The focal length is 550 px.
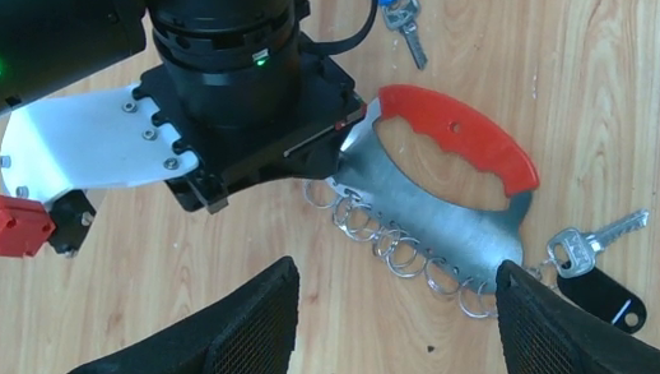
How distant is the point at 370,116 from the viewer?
1.165 ft

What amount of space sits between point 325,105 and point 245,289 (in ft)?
0.50

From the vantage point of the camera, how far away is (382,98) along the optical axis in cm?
35.2

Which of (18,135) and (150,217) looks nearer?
(18,135)

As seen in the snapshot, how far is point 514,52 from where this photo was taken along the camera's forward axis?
0.30 m

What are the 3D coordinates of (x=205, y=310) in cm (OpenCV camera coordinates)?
(-2.4, 2.4, 10.9)

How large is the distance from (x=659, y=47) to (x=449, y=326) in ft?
0.62

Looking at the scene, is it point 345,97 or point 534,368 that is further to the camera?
point 345,97

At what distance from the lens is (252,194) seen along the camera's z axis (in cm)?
40.9

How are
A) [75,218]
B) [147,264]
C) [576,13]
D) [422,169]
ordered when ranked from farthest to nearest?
1. [147,264]
2. [422,169]
3. [576,13]
4. [75,218]

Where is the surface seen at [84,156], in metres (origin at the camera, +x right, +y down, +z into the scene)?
(-0.098, -0.012, 0.235)

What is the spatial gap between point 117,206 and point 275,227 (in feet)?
0.58

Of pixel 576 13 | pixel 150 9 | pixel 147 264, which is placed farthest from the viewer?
pixel 147 264

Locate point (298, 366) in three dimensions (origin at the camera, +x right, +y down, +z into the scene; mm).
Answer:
(-20, 121, 374)

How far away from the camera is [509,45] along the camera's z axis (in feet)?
1.01

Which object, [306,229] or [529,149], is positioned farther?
[306,229]

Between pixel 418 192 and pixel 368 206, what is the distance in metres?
0.04

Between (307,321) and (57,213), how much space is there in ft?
0.61

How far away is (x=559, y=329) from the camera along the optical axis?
0.09 metres

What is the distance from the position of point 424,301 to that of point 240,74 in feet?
0.58

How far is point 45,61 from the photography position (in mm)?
170

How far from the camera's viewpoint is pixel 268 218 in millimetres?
400

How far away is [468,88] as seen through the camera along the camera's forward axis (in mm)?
320
